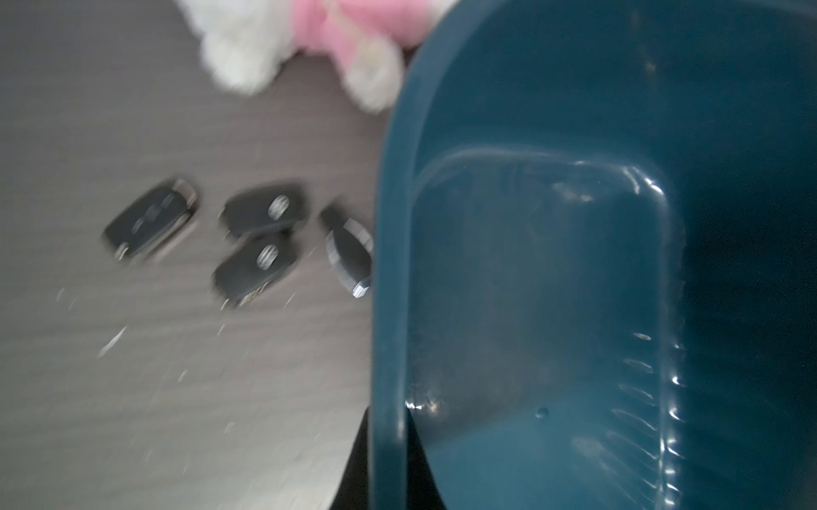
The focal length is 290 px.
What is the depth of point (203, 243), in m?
0.244
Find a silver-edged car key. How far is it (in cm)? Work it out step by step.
Position in the image: (349, 251)
Edge pixels: (339, 201), (361, 296)
Size in pixels = √((361 − 339)² + (296 − 201)²) = 98 px
Real size ≈ 8.1 cm
Depth = focal length × real size ÷ size in pixels = 290 × 8.1 ÷ 98 = 24.0 cm
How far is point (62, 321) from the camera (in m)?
0.230
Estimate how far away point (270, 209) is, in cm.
23.4
